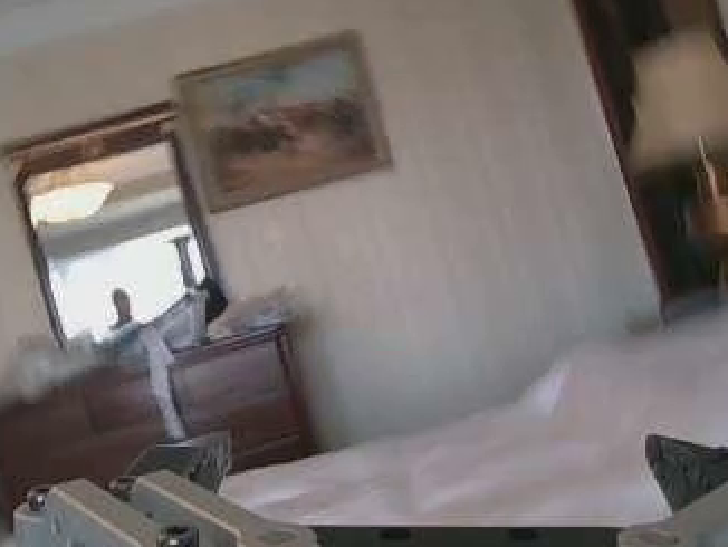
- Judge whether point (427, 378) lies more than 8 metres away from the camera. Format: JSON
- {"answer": false}
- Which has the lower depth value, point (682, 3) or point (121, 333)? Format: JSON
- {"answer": "point (682, 3)"}
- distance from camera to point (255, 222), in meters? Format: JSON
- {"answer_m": 3.75}
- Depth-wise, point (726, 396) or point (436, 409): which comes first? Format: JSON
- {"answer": "point (726, 396)"}
